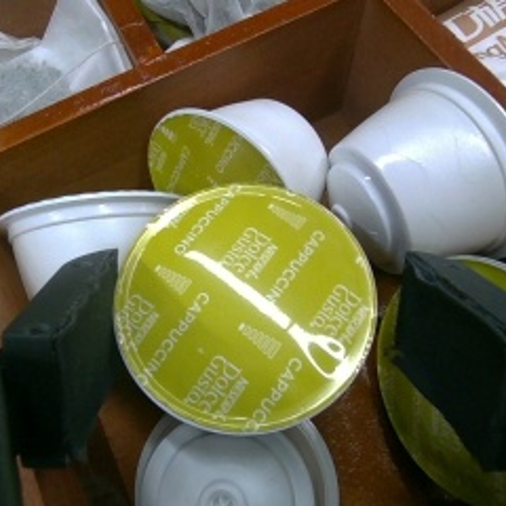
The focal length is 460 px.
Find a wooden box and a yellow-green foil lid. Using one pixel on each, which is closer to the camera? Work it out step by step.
Wooden box: pixel (321, 55), depth ≈ 13.4 cm
Yellow-green foil lid: pixel (247, 289), depth ≈ 9.1 cm
Comparison: 9.1 < 13.4
Closer to the camera: yellow-green foil lid
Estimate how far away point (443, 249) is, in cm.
10.7
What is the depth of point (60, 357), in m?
0.063
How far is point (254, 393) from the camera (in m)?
0.085
